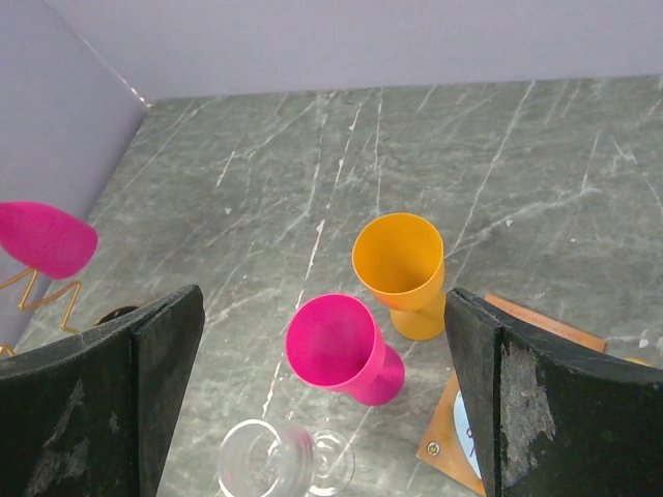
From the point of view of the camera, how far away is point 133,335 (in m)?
0.10

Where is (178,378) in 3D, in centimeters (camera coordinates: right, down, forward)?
(-4.9, 4.1, 12.4)

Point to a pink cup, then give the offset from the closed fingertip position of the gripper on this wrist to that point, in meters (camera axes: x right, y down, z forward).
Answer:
(337, 346), offset (0.001, 0.087, 0.272)

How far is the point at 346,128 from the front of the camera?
691mm

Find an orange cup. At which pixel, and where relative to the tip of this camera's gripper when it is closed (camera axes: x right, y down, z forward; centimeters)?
(399, 270), offset (6.9, 1.1, 29.7)

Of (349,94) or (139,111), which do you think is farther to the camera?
(139,111)

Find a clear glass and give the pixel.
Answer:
(280, 462)

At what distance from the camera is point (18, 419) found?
6.1 cm

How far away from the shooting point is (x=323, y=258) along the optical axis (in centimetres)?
58.7

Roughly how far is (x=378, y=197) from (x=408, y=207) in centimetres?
5.0

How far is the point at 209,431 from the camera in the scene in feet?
1.71

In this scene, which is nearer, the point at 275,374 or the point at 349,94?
the point at 275,374

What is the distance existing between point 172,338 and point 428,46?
62.0 centimetres

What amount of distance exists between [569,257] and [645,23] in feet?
1.01

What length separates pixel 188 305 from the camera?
0.13 meters

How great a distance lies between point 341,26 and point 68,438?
2.177ft

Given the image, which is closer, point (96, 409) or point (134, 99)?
point (96, 409)

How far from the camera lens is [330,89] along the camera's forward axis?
747 millimetres

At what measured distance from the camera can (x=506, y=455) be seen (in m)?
0.10

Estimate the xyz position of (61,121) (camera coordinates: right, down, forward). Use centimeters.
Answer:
(-53.1, -23.7, 77.0)
